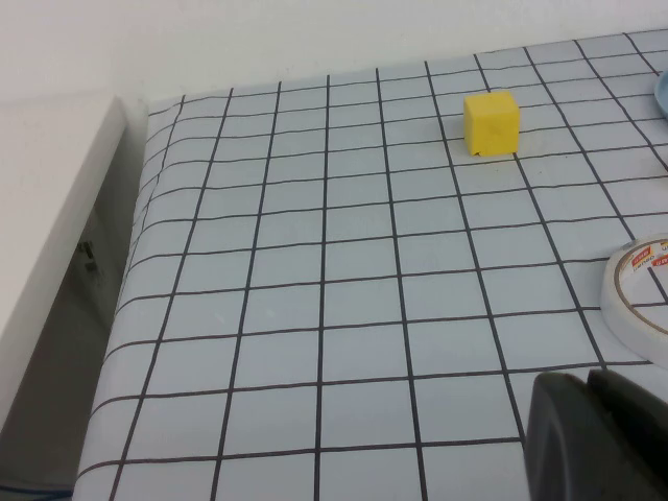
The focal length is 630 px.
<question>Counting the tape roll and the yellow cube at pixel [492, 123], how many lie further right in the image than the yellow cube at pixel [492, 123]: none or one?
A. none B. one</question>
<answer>B. one</answer>
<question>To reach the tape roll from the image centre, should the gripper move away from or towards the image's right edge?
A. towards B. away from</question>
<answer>A. towards</answer>
